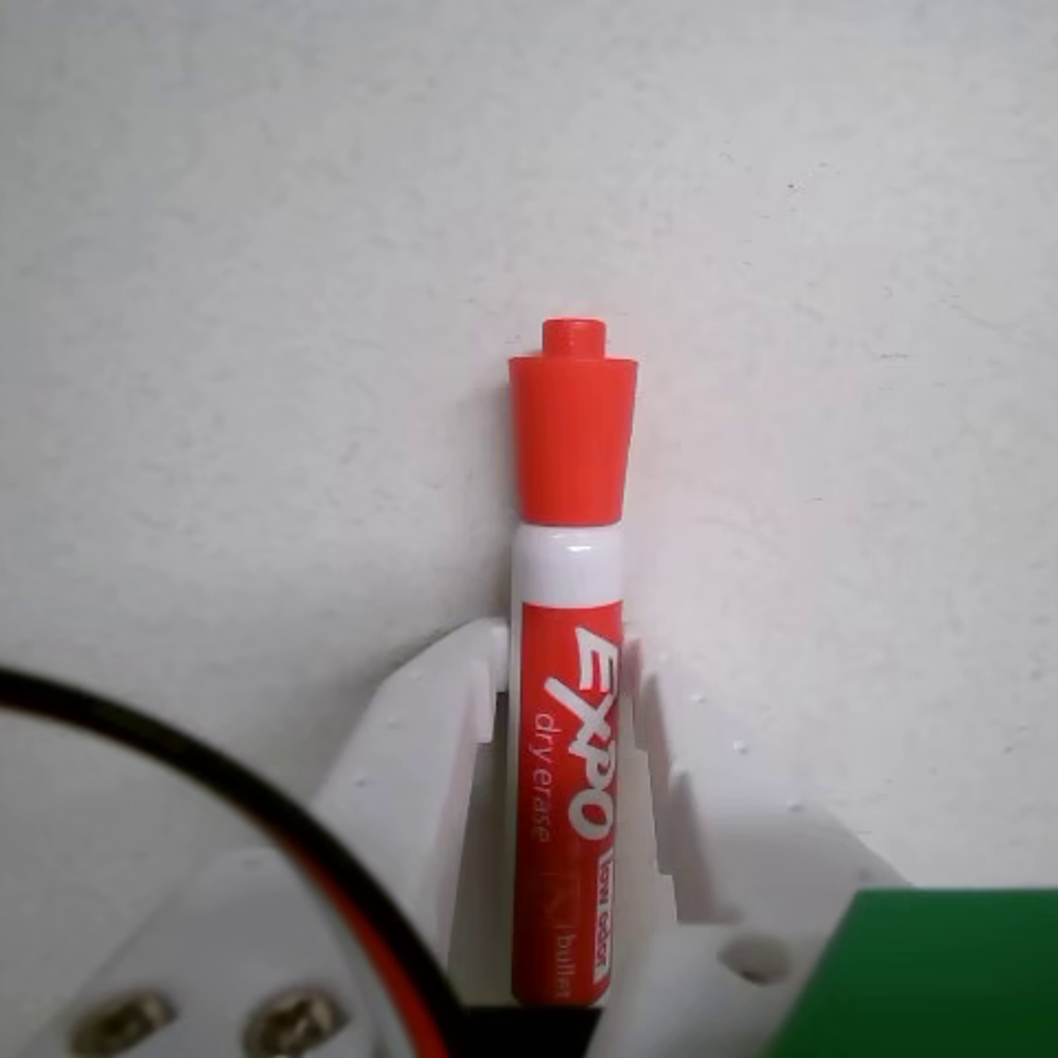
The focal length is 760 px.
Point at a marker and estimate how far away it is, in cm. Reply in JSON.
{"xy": [571, 395], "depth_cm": 10.9}
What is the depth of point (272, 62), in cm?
11.4
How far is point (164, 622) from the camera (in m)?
0.133
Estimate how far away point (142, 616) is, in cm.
13.3
